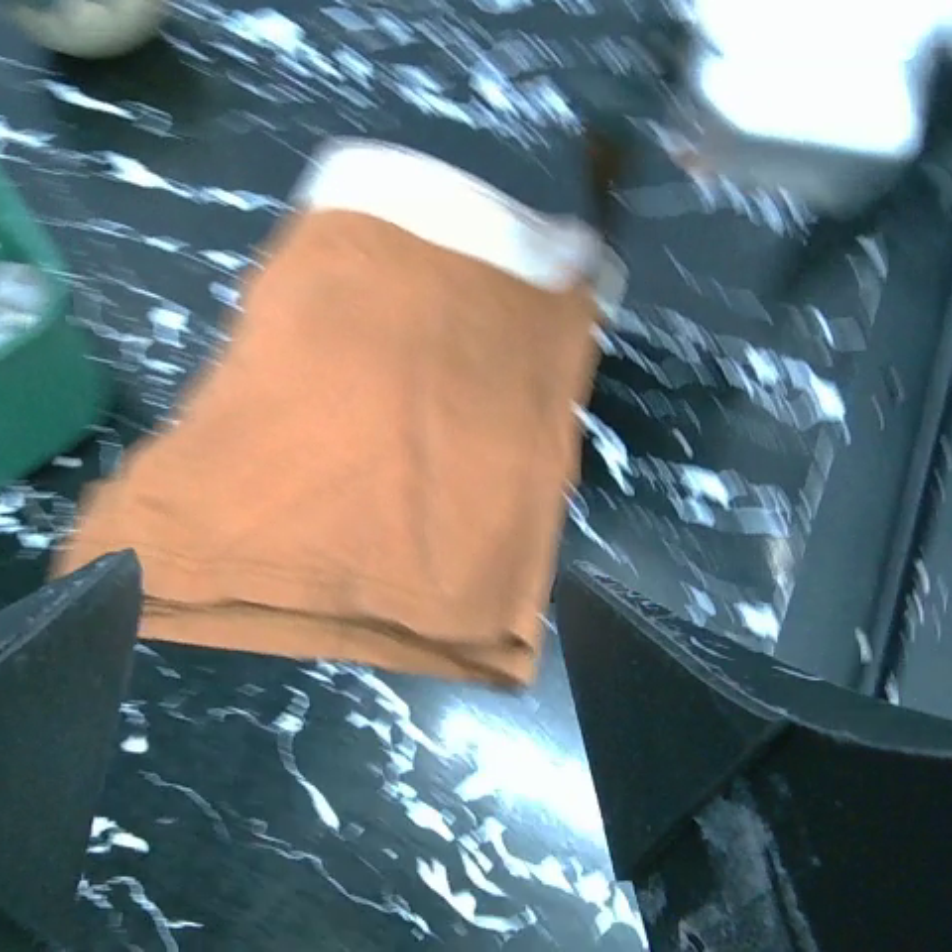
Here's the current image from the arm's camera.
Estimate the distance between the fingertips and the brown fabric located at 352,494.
approx. 14.5cm

